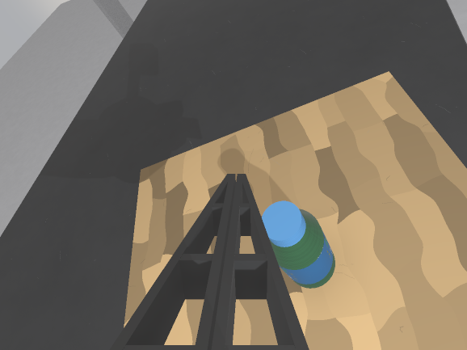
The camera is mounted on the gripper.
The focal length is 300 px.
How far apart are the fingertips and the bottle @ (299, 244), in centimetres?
~10.0 centimetres
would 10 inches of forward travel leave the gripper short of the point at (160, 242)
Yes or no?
No
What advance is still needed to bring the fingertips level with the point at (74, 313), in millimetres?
~115 millimetres
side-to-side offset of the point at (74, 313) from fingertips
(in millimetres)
201 millimetres left
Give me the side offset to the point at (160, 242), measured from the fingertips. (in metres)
0.108 metres left
